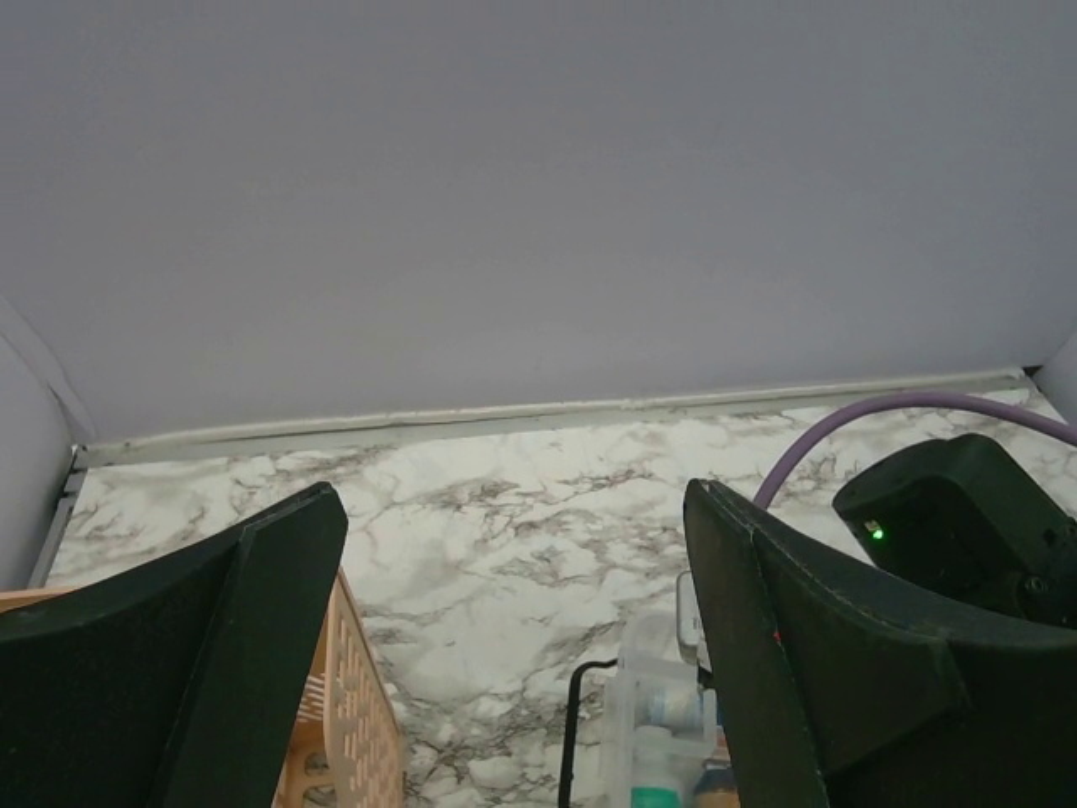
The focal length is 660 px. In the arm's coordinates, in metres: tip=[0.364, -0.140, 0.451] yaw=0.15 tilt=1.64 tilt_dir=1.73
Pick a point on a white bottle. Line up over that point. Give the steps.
White bottle: at (657, 775)
Going straight down, the gripper lands: below the image
Offset right in the image ~ 0.113 m
Offset up in the image ~ 0.046 m
Image right, in the arm's axes = (cos(yaw), sin(yaw)) = (cos(0.15), sin(0.15)) = (0.989, 0.149)
Image up, in the arm's axes = (-sin(yaw), cos(yaw)) = (-0.149, 0.989)
Move = offset right * image right + offset up * image up = 0.113 * (0.989, 0.149) + 0.046 * (-0.149, 0.989) = (0.105, 0.062) m
Goal = tip + move = (0.364, -0.140) + (0.105, 0.062) = (0.469, -0.078) m
Distance to move = sqrt(0.105**2 + 0.062**2) = 0.122 m
Lined up before moving (within 0.02 m)? 0.122 >= 0.02, so no
